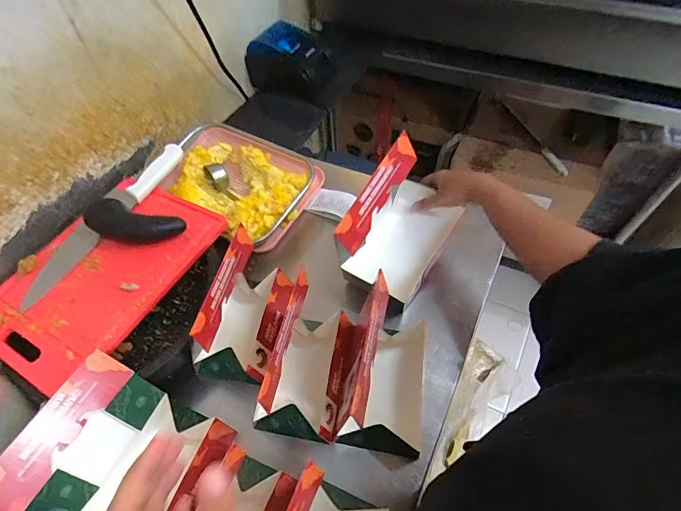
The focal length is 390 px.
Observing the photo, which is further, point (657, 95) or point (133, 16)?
point (657, 95)

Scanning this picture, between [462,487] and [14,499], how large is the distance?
18.79 inches

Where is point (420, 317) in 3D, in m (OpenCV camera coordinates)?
(0.120, 0.096, 0.590)

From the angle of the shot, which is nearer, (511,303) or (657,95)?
(657,95)

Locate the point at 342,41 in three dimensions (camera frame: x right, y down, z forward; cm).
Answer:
(0.1, -58.6, 113.8)

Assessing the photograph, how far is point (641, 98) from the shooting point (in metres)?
0.869

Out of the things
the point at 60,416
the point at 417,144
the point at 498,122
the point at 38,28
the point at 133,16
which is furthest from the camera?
the point at 417,144

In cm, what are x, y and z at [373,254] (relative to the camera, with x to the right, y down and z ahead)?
(5.5, 0.2, 66.9)

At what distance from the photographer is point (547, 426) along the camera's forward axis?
39.9cm

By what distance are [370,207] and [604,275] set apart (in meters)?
0.266

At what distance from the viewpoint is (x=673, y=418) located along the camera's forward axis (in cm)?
34.4

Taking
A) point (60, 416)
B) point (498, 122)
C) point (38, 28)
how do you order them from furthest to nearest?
point (498, 122) > point (38, 28) > point (60, 416)

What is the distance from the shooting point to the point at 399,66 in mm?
1119

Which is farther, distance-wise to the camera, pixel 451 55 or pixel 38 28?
pixel 451 55

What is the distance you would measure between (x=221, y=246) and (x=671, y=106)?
944 millimetres

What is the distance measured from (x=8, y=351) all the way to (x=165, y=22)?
1.894ft

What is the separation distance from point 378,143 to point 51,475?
4.365 feet

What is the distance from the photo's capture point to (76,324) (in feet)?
1.698

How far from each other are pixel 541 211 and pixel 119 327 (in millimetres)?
1242

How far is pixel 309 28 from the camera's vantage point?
3.393 feet

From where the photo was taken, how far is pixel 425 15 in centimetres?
110.9

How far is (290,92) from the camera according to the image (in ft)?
3.097

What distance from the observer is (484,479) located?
42.3 centimetres
